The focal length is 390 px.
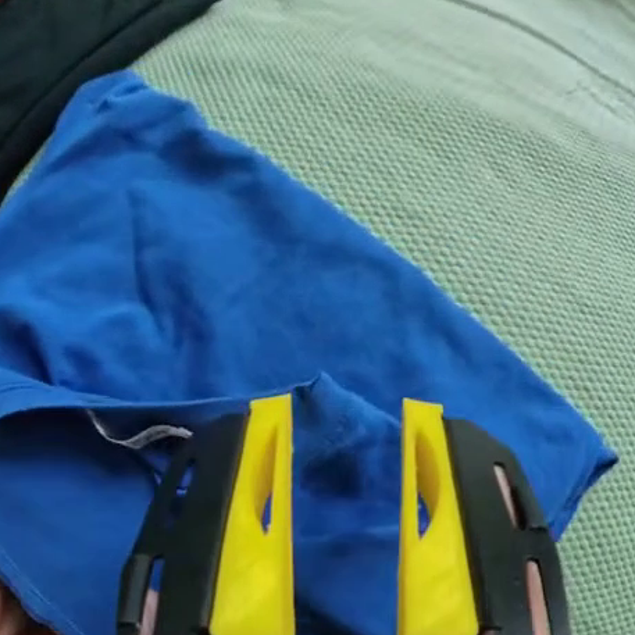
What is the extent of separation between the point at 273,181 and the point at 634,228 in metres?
0.289

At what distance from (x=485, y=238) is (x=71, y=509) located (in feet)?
0.992

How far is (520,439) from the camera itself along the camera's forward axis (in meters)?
0.184

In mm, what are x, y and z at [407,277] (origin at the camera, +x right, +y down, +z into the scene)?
(52, -25, 224)

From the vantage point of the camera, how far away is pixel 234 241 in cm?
23.5

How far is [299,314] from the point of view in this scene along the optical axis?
21.9cm

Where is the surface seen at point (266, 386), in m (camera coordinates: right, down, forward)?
(-0.028, 0.036, 0.202)

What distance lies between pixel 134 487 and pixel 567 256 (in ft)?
1.032

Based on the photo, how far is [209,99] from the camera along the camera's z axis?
0.280 meters

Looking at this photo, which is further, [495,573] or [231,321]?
[231,321]

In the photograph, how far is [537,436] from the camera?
18.4 centimetres

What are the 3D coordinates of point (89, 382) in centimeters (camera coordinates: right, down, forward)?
(-13.0, 3.0, 20.0)

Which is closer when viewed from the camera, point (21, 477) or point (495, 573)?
point (495, 573)

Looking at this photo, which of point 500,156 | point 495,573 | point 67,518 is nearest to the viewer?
point 495,573

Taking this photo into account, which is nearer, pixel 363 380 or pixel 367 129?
pixel 363 380

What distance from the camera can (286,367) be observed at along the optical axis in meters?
0.207

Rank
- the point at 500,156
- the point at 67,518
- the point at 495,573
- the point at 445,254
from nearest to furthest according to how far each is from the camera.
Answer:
the point at 495,573, the point at 67,518, the point at 445,254, the point at 500,156

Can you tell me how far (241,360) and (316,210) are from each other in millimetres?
104

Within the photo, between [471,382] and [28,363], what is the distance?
0.857 ft

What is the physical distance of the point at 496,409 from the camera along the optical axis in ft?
0.636

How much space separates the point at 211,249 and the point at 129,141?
0.378 ft

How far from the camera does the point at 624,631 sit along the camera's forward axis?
14.8cm

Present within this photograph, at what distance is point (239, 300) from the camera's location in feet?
0.726
